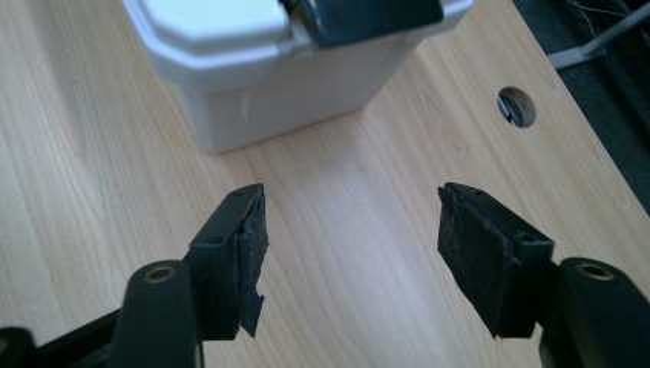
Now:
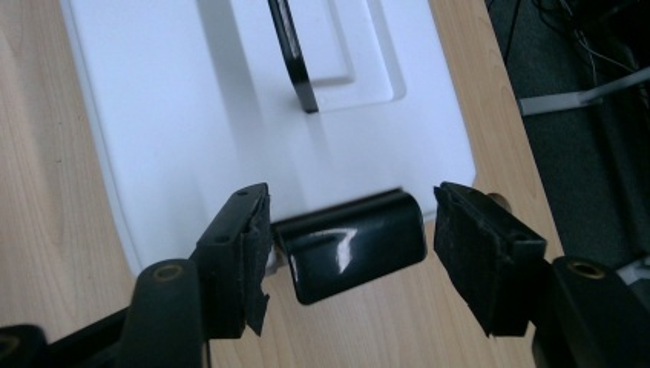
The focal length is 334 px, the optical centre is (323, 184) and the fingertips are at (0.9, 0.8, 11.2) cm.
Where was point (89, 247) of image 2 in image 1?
[111, 158]
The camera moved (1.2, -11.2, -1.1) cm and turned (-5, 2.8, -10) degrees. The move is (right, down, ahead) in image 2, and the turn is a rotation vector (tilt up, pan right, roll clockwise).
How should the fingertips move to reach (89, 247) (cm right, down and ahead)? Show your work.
Match in image 1: (111, 158)
Lens distortion: small
With the camera's turn undone = (111, 158) rotated by (5, -2.8, 10) degrees = (95, 87)
Parallax in y = 87 - 247 = -160 px
Pixels from centre = 87 - 184 = -97 px
Depth = (focal length * move down - pixels from centre * move ahead) / parallax = (334 * (-11.2) - (-97) * (-1.1)) / (-160) = (-3740.8 - 106.7) / (-160) = -3847.5 / (-160) = 24.0 cm
Right of the camera: about -17.0 cm
Down from the camera: about 4.6 cm
From the fingertips = (right, down, depth) - fingertips = (-17.0, 4.6, 24.0) - (0.9, 0.8, 11.2) = (-17.9, 3.8, 12.8) cm
Would closing now pinch that exact spot? no
